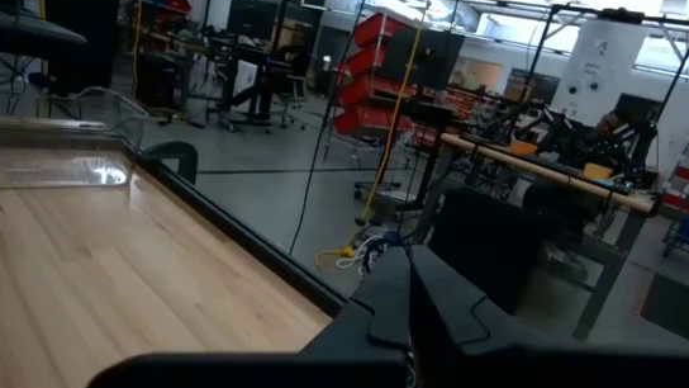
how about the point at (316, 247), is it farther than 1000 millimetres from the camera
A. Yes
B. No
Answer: A.
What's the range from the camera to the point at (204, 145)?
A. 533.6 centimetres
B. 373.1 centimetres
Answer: B.
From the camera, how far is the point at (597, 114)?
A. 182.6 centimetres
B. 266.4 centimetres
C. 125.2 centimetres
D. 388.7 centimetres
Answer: D.
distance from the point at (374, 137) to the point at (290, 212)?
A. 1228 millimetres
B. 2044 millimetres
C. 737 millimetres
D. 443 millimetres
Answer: B.
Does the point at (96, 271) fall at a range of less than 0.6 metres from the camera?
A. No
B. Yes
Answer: B.
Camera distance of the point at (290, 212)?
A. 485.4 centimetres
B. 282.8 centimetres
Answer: B.
